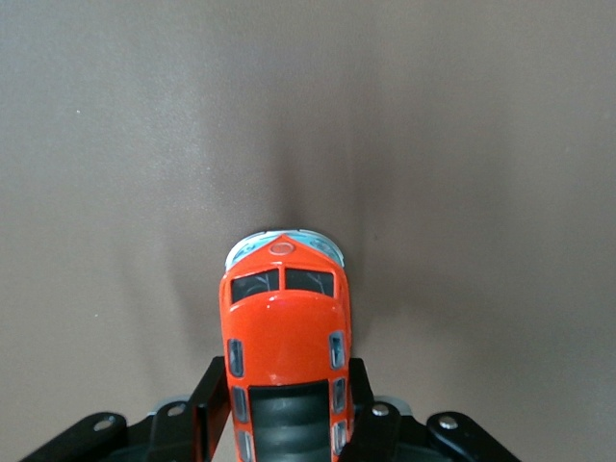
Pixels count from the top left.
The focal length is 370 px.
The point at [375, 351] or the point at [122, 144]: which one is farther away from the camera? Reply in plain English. The point at [375, 351] is more distant.
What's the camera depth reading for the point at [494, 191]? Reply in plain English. 17.0 centimetres from the camera.
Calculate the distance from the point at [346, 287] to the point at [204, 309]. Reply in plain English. About 7.2 centimetres apart.
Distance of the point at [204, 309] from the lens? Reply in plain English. Approximately 17.2 centimetres.
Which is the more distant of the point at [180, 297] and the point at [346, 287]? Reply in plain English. Looks like the point at [180, 297].
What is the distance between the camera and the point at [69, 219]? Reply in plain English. Around 15.8 centimetres.
